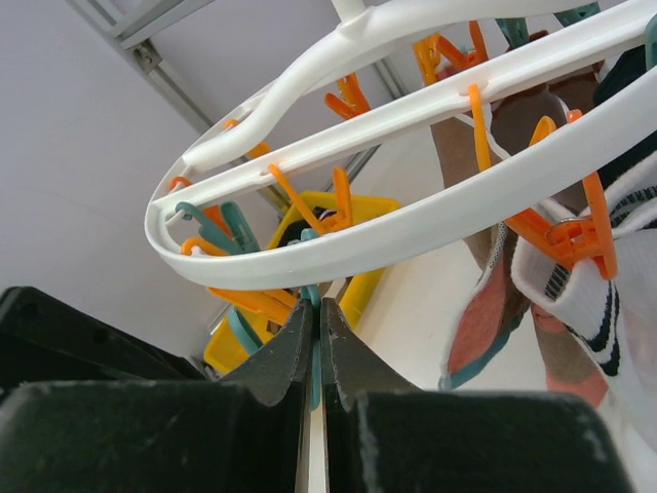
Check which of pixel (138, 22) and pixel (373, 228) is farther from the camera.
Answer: pixel (138, 22)
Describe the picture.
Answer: A robot gripper reaches toward a white plastic hanging rack with orange and teal clips, some holding socks, with a yellow bin behind it.
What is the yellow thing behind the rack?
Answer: It is a yellow plastic bin.
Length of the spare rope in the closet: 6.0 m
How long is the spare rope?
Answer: 6.0 m
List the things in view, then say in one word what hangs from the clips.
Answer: Socks
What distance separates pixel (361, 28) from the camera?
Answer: 22.1cm
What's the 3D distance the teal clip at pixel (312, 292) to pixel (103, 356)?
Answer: 12.2cm
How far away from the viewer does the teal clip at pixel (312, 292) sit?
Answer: 14.3cm
